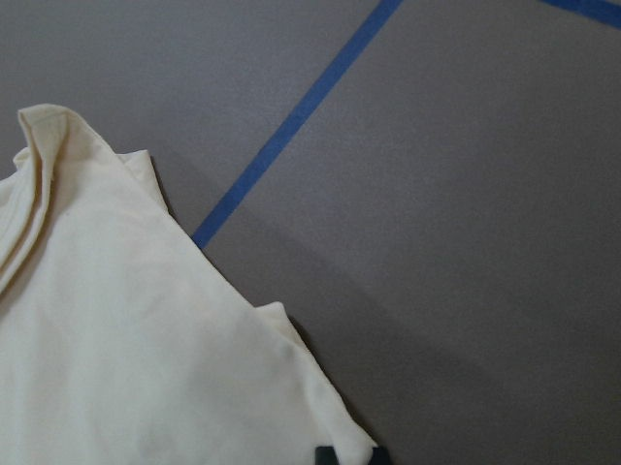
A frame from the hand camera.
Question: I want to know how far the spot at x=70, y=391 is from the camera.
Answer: 20.9 cm from the camera.

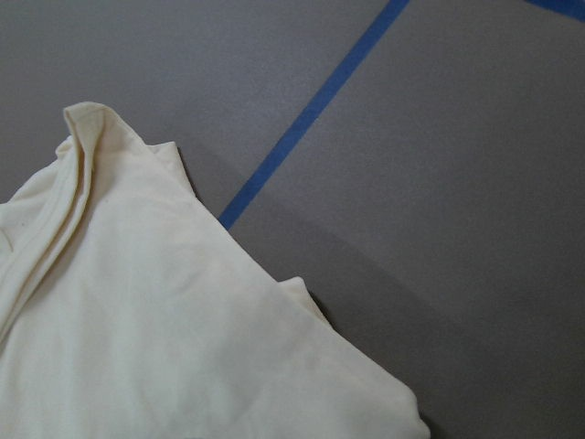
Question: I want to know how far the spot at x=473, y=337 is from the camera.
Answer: 17.5 cm from the camera.

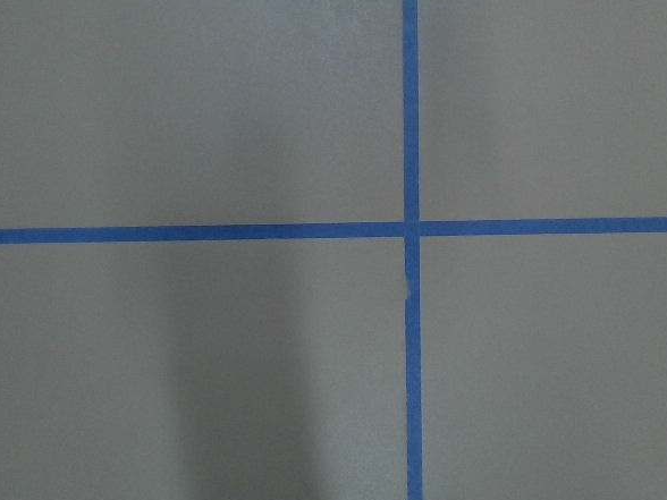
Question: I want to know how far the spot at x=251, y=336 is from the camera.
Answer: 34.7 cm from the camera.

